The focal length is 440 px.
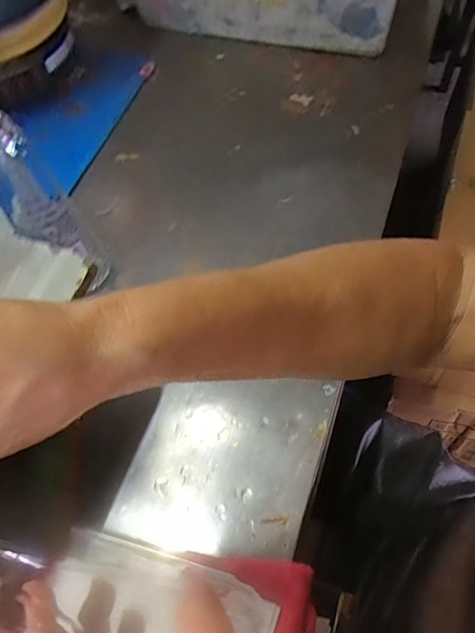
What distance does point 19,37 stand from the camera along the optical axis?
640mm

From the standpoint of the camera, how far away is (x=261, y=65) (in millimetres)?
701

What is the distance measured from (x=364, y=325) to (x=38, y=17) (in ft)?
1.990

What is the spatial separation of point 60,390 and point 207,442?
0.259 metres

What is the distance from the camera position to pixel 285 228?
2.225 ft

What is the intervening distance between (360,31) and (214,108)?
8.83 inches

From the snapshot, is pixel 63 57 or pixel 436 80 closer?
pixel 63 57

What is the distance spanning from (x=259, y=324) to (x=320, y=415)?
0.708ft

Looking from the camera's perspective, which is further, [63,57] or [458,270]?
[63,57]

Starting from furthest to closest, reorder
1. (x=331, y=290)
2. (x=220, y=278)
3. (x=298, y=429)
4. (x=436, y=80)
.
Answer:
(x=436, y=80)
(x=298, y=429)
(x=331, y=290)
(x=220, y=278)

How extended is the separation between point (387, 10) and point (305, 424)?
562mm

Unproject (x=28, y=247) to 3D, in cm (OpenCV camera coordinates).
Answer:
(-15.1, -3.9, 38.5)

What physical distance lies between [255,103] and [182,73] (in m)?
0.113

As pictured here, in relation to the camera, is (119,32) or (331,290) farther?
(119,32)

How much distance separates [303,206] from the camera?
66.3cm

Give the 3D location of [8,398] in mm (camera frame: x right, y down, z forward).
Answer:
(-68, 29, 144)

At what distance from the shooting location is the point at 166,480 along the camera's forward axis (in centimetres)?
37.7

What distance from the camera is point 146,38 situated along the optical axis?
76.5cm

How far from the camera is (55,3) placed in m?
0.682

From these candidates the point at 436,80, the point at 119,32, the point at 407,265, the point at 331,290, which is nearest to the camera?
the point at 331,290

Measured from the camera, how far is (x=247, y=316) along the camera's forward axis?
0.636ft

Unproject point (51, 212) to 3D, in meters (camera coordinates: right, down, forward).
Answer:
(-0.153, -0.074, 0.446)

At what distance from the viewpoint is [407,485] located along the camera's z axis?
418 mm
